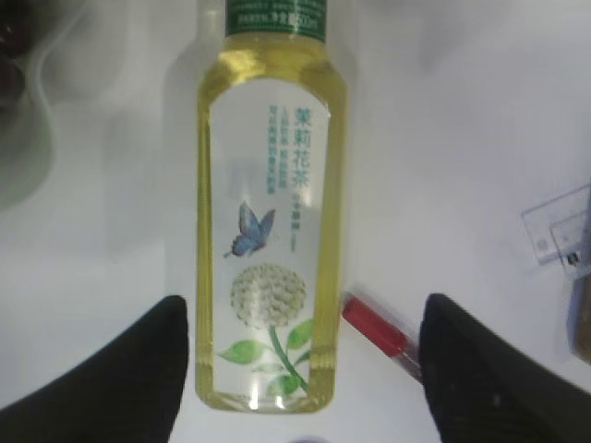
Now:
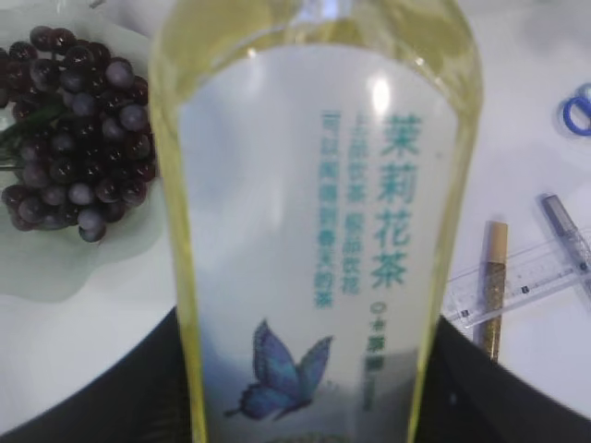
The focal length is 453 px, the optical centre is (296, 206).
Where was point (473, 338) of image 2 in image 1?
[572, 282]
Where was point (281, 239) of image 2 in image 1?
moved
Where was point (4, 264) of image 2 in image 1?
out of view
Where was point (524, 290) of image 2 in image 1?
out of view
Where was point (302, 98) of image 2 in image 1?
moved
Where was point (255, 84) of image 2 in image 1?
moved
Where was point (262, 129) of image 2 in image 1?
moved
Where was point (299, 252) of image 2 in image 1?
moved
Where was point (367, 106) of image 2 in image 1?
moved
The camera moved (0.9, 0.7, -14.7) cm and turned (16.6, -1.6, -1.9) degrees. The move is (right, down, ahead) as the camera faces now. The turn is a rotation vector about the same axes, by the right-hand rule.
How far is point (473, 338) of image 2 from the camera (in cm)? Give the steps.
Match in image 1: (572, 282)
Lens distortion: small
Corrected for the turn = (572, 282) rotated by (-16.6, 1.6, 1.9) degrees = (614, 442)
Shift in x = 614 - 473 = 141 px
Pixels from centre = 614 - 296 = 318 px
Depth = (focal length * move right - pixels from centre * move ahead) / shift = (453 * 0.9 - 318 * (-14.7)) / 141 = (407.7 - (-4674.6)) / 141 = 5082.3 / 141 = 36.0 cm
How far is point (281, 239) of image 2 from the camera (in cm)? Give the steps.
Match in image 1: it moved, so can't triangulate
Depth by eye ~ 7.0 cm
